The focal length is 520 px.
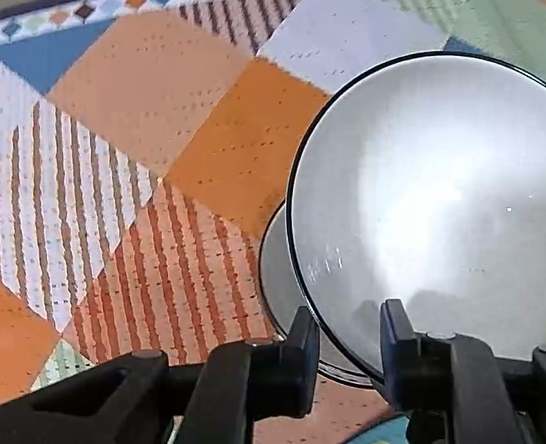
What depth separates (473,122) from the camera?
166mm

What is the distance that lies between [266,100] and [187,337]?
172mm

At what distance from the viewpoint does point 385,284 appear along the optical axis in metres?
0.168

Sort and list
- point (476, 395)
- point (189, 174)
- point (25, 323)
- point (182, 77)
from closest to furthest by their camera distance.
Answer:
point (476, 395) → point (25, 323) → point (189, 174) → point (182, 77)

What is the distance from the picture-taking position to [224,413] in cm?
7.6

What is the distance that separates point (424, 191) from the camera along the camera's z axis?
17.2 centimetres

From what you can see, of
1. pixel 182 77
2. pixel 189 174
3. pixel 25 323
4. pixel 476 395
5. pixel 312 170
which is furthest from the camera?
pixel 182 77

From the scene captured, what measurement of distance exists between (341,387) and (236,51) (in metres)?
0.250

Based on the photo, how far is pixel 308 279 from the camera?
149 mm

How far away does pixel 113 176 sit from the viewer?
331 mm

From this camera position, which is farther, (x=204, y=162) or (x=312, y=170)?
(x=204, y=162)

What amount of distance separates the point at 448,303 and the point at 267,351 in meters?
0.086

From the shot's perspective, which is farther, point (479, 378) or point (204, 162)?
point (204, 162)

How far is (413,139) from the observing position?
0.555ft

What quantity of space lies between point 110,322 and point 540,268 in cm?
23.5

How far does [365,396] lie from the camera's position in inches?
11.24

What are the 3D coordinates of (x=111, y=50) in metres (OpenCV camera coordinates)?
(-0.127, -0.129, 0.370)

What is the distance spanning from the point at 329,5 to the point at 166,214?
22.0 centimetres

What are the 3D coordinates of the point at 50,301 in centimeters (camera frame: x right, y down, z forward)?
(-13.8, 4.9, 29.7)

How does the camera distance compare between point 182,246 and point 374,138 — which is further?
point 182,246

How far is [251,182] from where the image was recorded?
1.098ft

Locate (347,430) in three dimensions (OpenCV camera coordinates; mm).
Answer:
(40, 120, 278)

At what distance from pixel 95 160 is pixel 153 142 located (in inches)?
1.65
